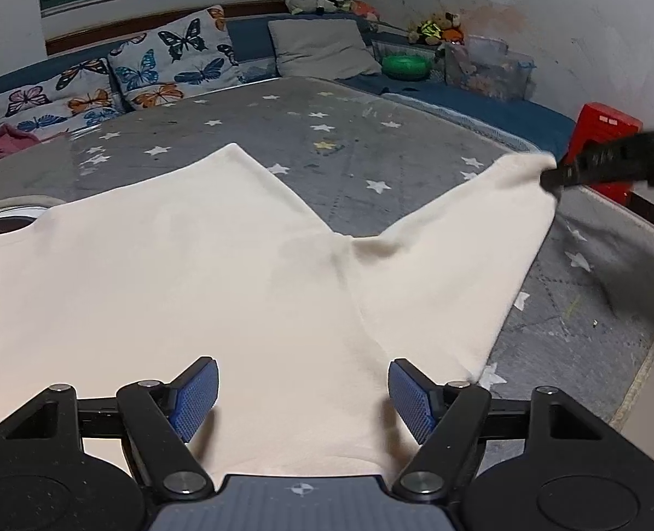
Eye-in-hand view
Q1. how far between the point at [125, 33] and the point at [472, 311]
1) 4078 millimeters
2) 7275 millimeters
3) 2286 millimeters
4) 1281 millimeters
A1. 3) 2286 millimeters

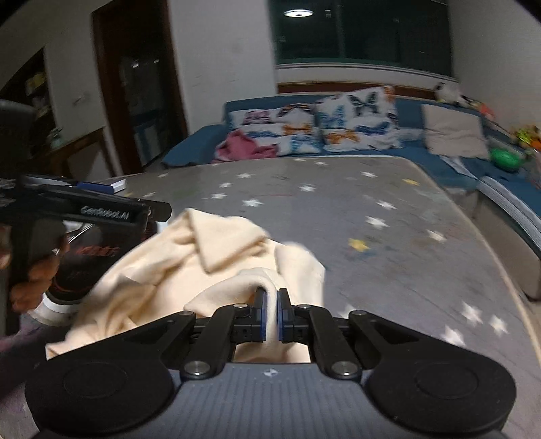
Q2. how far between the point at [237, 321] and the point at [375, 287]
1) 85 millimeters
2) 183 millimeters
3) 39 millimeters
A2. 2) 183 millimeters

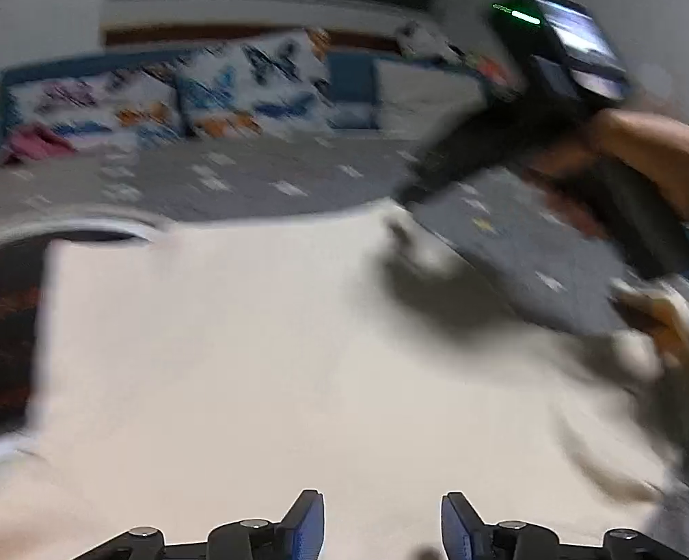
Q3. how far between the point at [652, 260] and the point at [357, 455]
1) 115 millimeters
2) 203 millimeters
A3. 2) 203 millimeters

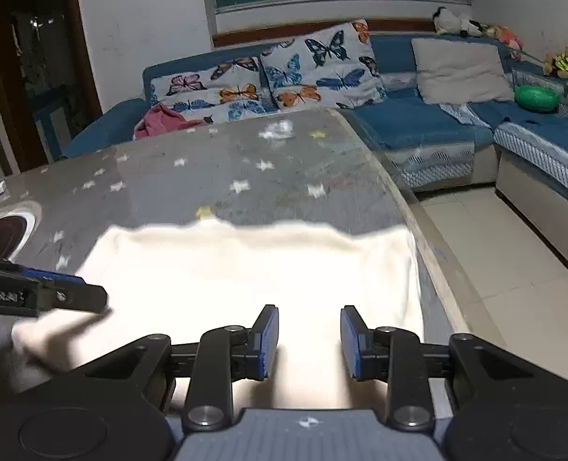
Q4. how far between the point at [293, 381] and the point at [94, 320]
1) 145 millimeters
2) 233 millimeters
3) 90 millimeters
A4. 1) 145 millimeters

